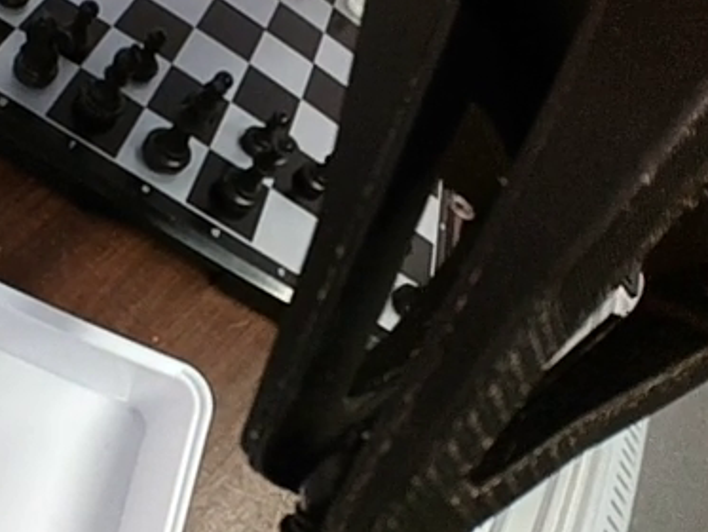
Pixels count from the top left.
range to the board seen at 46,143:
20.7 centimetres.
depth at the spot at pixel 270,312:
25.7 centimetres.
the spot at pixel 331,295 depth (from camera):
8.3 centimetres.
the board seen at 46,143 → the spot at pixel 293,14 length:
17.9 centimetres.
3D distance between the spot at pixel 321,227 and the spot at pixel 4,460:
14.4 centimetres.
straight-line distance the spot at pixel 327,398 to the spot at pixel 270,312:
17.1 centimetres.
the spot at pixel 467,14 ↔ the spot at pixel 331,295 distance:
4.5 centimetres.
